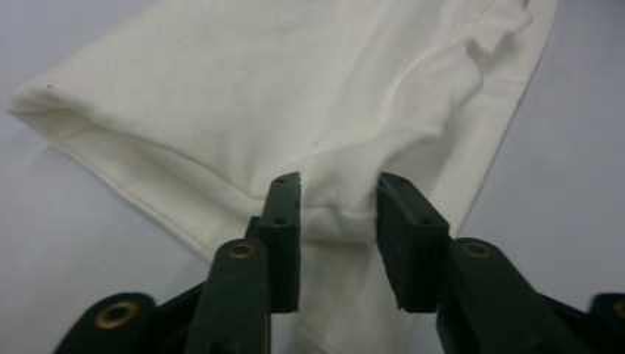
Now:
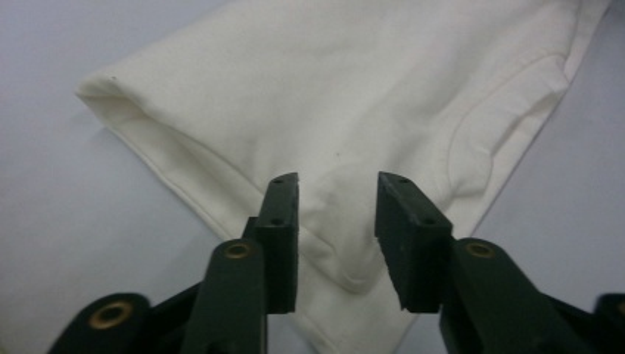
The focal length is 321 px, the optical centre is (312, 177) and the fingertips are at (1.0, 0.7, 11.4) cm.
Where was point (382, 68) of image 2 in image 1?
[350, 44]
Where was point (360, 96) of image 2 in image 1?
[330, 76]
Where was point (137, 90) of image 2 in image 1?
[80, 97]
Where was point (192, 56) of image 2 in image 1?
[136, 51]
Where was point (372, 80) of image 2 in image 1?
[340, 57]
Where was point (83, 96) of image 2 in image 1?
[17, 113]
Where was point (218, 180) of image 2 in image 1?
[191, 184]
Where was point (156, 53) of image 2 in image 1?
[94, 52]
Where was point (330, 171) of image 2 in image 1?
[311, 159]
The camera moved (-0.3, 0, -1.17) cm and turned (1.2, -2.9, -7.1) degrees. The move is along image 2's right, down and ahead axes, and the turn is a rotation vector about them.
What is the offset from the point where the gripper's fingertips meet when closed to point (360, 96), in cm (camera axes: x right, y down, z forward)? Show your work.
In image 1: (330, 76)
Lens distortion: small
With the camera's turn undone = (330, 76) rotated by (-1.2, 2.9, 7.1) degrees = (358, 87)
Disparity in y = 87 - 96 = -9 px, too small to triangulate
Depth by eye ≈ 16.7 cm
Right of the camera = (x - centre x) × depth / focal length = (360 - 312) × 16.7 / 321 = 2.5 cm
Down from the camera = (y - centre y) × depth / focal length = (96 - 177) × 16.7 / 321 = -4.2 cm
From the fingertips = (right, down, depth) - fingertips = (2.5, -4.2, 16.7) - (1.0, 0.7, 11.4) = (1.5, -4.9, 5.3) cm
Would closing now pinch that exact spot? no
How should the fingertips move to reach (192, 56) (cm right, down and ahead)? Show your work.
In image 1: (136, 51)
Lens distortion: small
With the camera's turn undone = (136, 51) rotated by (-1.2, 2.9, 7.1) degrees = (174, 43)
Disparity in x = 174 - 192 = -18 px
Pixels from centre = 174 - 312 = -138 px
Depth = (focal length × move right - pixels from centre × move ahead) / disparity = (321 × (-0.3) - (-138) × (-1.17)) / (-18) = (-96.3 - 161.46) / (-18) = -257.76 / (-18) = 14.3 cm
Right of the camera = (x - centre x) × depth / focal length = (192 - 312) × 14.3 / 321 = -5.3 cm
Down from the camera = (y - centre y) × depth / focal length = (56 - 177) × 14.3 / 321 = -5.4 cm
From the fingertips = (right, down, depth) - fingertips = (-5.3, -5.4, 14.3) - (1.0, 0.7, 11.4) = (-6.3, -6.1, 2.9) cm
Would closing now pinch that exact spot? no
